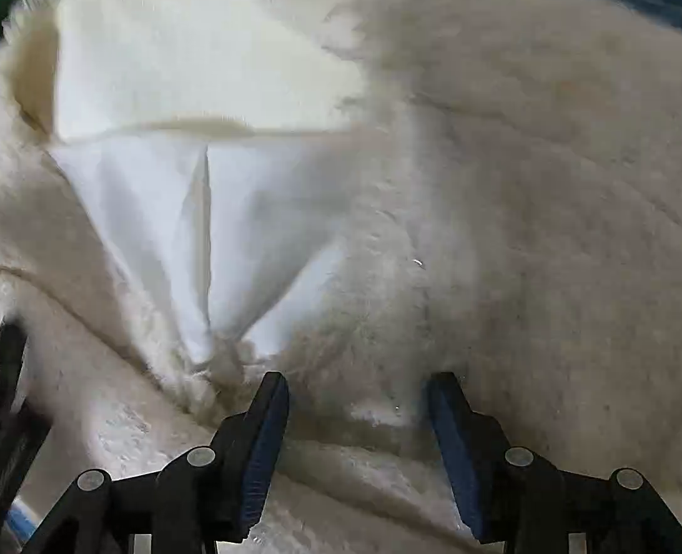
(1) I want to know how far the spot at pixel [202, 361] is from the spot at pixel [153, 294]. Give it in centimetres. A rough figure will do. Leave out the unit.
Solution: 4
(2) Need depth of the spot at pixel [335, 468] from the camera. Give it in centimetres. A rough figure will do. Leave out the unit.
Solution: 12
(3) depth from camera for the spot at pixel [225, 348]
Give it in centimetres. A rough figure will do. Leave out the unit.
Solution: 13
(4) From this vantage point, how far off is the spot at pixel [363, 492] (centimetres)? A rough figure will do. Leave out the unit.
Solution: 12
(5) Do you think the spot at pixel [428, 311] or the spot at pixel [153, 294] is closer to the camera?
Solution: spot at pixel [428, 311]
(6) Find the distance between the spot at pixel [202, 361] and the camera. Give it in centimetres. A rough figure will do. Leave out the unit.
Solution: 13
(7) How far back from the lens is the spot at pixel [247, 210] (centimetres)? A rough figure will do. Leave out the unit.
Solution: 13
